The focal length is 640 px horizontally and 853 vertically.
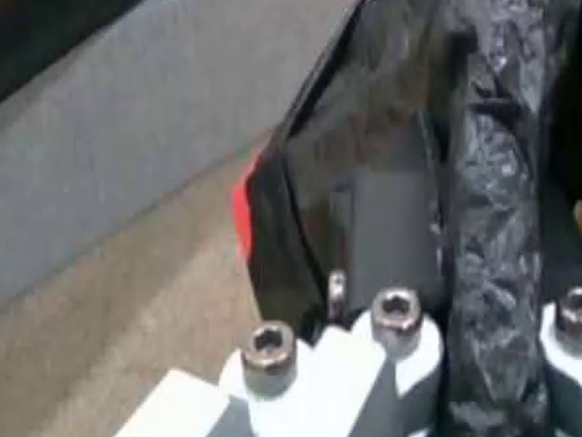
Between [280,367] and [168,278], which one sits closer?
[280,367]

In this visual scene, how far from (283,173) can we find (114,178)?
17.75 inches

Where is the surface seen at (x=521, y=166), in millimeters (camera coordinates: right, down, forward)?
(35, -6, 92)

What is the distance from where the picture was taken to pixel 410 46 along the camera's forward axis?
0.421 ft

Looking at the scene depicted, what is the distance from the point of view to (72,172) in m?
0.55

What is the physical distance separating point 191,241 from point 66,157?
0.14m

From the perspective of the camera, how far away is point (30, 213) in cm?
54.3

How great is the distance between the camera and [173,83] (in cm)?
56.7

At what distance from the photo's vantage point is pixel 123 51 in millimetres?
515

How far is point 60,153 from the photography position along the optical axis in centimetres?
52.9

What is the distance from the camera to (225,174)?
66.6cm

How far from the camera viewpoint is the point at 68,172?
545mm

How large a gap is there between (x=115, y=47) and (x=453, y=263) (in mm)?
453

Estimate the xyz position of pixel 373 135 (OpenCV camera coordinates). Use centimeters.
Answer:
(1.8, -1.3, 13.4)

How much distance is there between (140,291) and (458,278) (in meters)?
0.53

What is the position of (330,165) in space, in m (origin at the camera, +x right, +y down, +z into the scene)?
(0.009, -0.009, 0.146)

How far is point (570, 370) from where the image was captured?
87mm

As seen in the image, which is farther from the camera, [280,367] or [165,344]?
[165,344]

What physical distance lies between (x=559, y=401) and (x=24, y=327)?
0.56 metres

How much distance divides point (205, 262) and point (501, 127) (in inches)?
21.10
